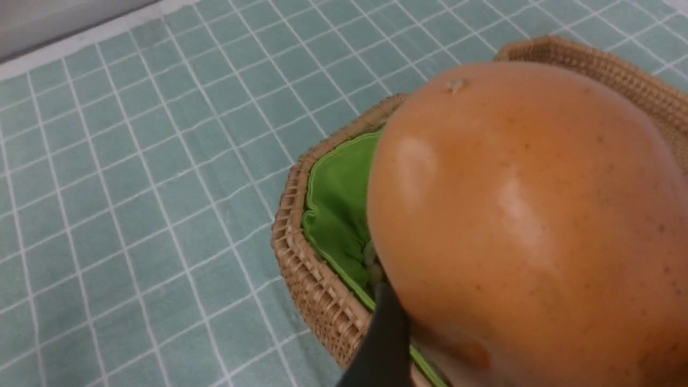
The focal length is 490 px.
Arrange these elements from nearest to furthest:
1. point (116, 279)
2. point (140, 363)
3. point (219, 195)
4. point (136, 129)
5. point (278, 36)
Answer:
point (140, 363) → point (116, 279) → point (219, 195) → point (136, 129) → point (278, 36)

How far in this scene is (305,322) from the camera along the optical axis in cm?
36.2

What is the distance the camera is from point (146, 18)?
0.583m

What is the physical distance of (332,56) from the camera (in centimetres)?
52.2

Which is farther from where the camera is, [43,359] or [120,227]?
[120,227]

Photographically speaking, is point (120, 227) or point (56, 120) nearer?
point (120, 227)

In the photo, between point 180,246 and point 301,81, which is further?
point 301,81

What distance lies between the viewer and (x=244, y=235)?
41.1 cm

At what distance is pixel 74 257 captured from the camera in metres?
0.415

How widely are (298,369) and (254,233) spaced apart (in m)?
0.122

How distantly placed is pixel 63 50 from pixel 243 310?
15.95 inches

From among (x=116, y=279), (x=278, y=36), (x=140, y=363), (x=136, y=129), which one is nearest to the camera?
(x=140, y=363)

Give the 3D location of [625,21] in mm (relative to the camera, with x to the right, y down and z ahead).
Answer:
(283, -189, 511)

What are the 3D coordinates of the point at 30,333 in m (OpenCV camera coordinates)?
(-0.252, 0.102, 0.382)

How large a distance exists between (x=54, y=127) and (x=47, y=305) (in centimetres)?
20.1

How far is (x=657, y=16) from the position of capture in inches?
20.12

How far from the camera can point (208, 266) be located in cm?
39.8

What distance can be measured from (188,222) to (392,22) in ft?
1.014

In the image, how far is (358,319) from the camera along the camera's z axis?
0.782ft

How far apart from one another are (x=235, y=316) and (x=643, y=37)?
0.477 metres

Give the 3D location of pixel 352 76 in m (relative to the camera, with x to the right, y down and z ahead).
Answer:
(-0.002, -0.131, 0.504)

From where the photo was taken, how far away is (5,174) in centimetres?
47.1

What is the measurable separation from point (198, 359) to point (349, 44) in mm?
350
